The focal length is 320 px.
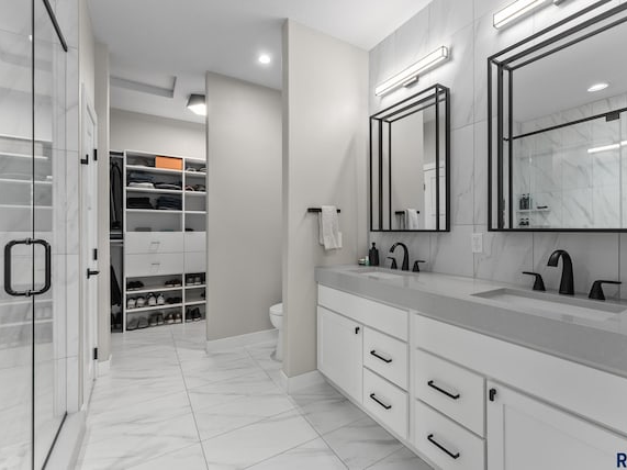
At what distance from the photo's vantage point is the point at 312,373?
2.48 meters

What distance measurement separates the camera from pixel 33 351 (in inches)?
59.9

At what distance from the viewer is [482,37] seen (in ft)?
6.19

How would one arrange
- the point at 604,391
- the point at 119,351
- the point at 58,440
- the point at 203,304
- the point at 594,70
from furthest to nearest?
the point at 203,304 > the point at 119,351 > the point at 58,440 > the point at 594,70 > the point at 604,391

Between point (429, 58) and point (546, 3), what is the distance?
2.29ft

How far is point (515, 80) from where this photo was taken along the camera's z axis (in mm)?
1711

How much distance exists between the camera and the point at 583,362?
0.97 meters

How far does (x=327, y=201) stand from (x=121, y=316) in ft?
10.2

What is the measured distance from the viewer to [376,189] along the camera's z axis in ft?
8.83

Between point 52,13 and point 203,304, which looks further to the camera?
point 203,304

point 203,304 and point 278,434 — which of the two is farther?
point 203,304

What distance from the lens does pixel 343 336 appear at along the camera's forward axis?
7.03ft

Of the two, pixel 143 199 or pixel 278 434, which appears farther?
pixel 143 199

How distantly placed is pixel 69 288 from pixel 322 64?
236cm

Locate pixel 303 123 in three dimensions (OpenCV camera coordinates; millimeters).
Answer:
(-76, -857, 2437)

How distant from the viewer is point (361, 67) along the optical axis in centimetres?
280

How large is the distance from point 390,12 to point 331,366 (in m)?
2.63

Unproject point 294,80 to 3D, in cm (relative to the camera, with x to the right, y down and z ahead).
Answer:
(-14, -117, 241)

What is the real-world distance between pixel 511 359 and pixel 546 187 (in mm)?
934

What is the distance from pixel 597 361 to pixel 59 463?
2.26 metres

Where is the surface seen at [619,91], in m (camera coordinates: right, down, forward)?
(1.29, -0.61, 1.34)

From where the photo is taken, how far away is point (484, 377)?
1.24m

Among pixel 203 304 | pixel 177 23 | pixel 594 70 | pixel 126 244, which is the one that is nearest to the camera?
pixel 594 70
